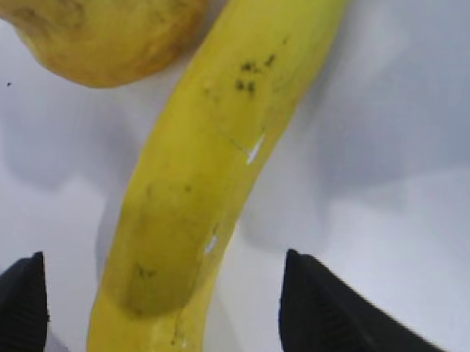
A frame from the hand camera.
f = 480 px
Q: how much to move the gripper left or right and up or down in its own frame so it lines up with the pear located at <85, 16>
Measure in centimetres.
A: left: 2 and up: 6
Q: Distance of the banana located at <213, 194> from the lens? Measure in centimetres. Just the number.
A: 14
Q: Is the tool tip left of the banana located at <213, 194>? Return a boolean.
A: true
